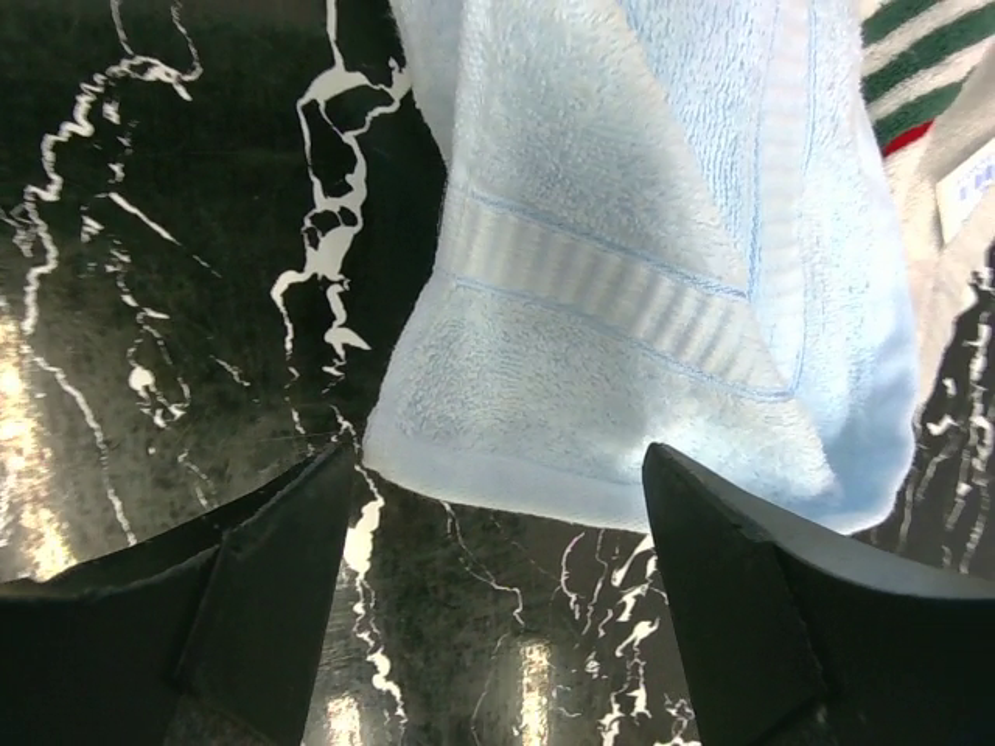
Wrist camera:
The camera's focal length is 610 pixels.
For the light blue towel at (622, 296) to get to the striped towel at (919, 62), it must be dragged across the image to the right.
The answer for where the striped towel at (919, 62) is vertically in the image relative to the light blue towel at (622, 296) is up.
